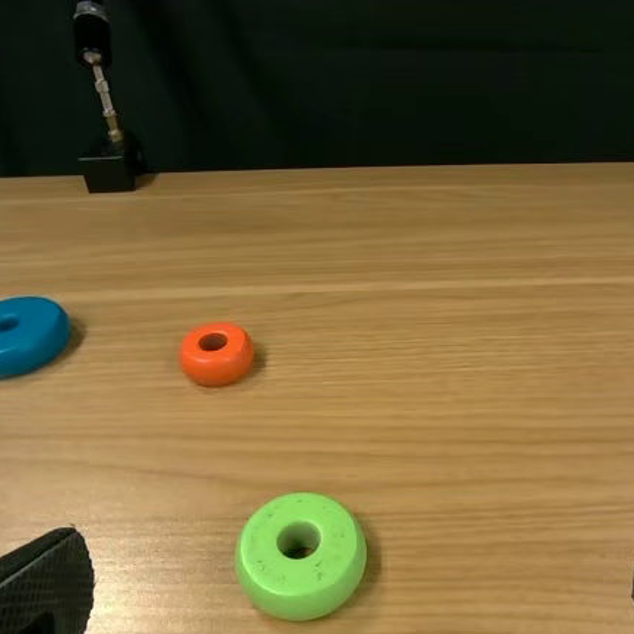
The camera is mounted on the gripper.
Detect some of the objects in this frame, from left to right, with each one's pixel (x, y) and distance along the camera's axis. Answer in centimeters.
1. orange ring: [214, 354]; 32.3 cm
2. green ring: [301, 555]; 23.7 cm

